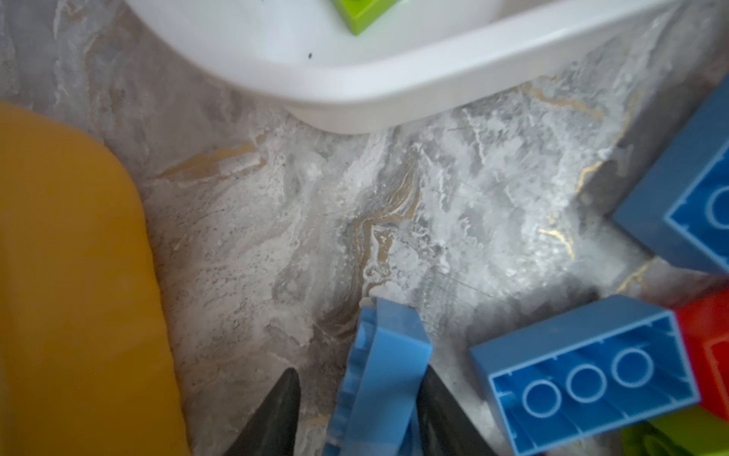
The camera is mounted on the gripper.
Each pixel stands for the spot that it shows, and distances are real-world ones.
<question>How far is the spot at pixel (327, 36) from the spot at pixel (193, 230)?</question>
<answer>about 9.8 cm</answer>
<question>Which object has the greater depth, the on-edge blue brick at (390, 355) or the spot at pixel (205, 290)?</question>
<answer>the spot at pixel (205, 290)</answer>
<question>is the spot at pixel (139, 366) closer than 5 cm to the camera
Reply YES or NO.</question>
<answer>NO</answer>
<question>depth of the spot at pixel (74, 205)</question>
<answer>about 8.3 cm</answer>
<question>depth of the spot at pixel (614, 153)</question>
<answer>about 10.4 cm</answer>
<question>If I'm looking through this camera, how far away is the spot at pixel (327, 36)?</question>
<answer>about 10.4 cm</answer>
<question>How much is the distance from the on-edge blue brick at (390, 355) to the spot at pixel (139, 366)?</question>
<answer>about 9.8 cm</answer>
